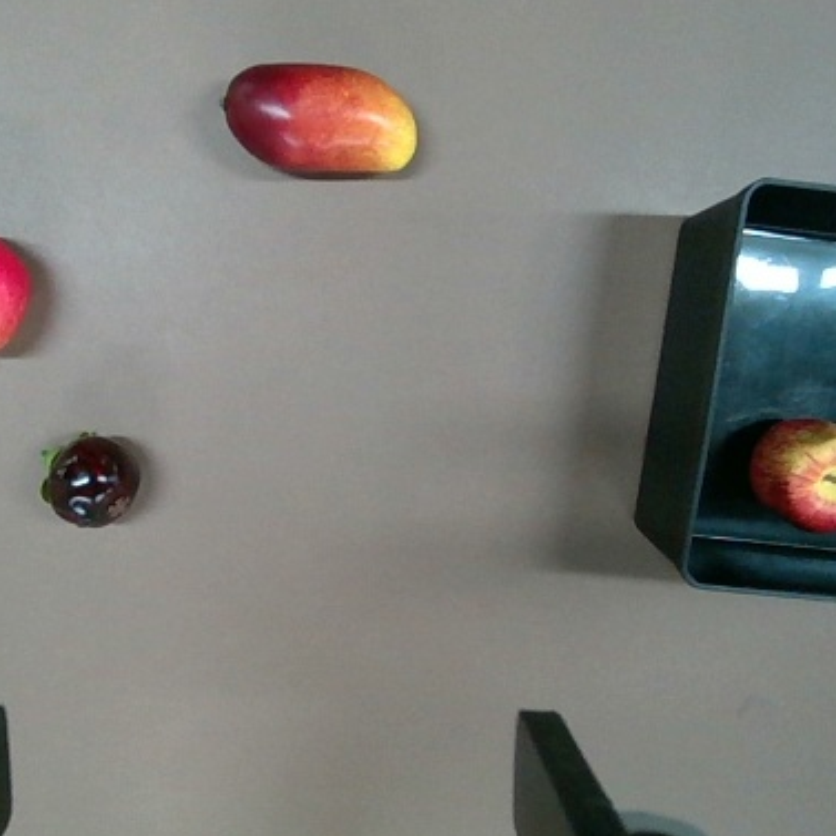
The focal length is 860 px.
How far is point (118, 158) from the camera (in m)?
0.573
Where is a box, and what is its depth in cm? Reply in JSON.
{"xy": [819, 293], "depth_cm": 59.0}
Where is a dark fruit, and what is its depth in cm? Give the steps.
Position in the image: (94, 475)
Edges: (45, 480), (138, 480)
Apparent size = 138 - 45 = 93 px
Physical size ≈ 6.0 cm
Depth = focal length * physical size / apparent size = 860 * 6.0 / 93 = 55.5 cm
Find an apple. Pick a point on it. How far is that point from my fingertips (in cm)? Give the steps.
Where the fingertips would meet: pixel (261, 755), depth ≈ 16.4 cm
Apple: pixel (812, 471), depth ≈ 53.8 cm
Forward = object depth - fingertip depth = 53.8 - 16.4 = 37.4 cm
Right of the fingertips ≈ 32.4 cm
Down from the fingertips ≈ -3.7 cm
Total distance = sqrt(forward^2 + right^2 + down^2) = sqrt(37.4^2 + 32.4^2 + (-3.7)^2) = 49.6 cm
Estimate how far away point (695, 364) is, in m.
0.528
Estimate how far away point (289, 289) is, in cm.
58.6
